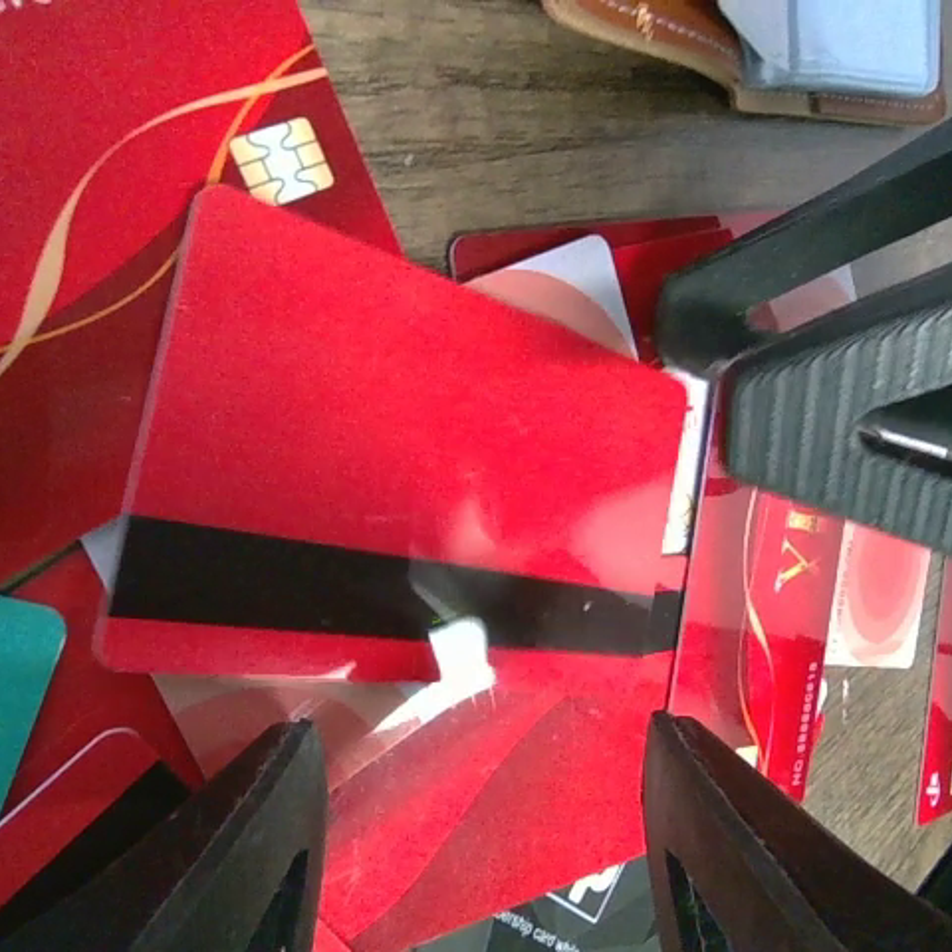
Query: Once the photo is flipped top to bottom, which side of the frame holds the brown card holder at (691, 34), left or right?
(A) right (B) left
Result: A
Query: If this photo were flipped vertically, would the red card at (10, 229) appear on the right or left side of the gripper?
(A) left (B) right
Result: A
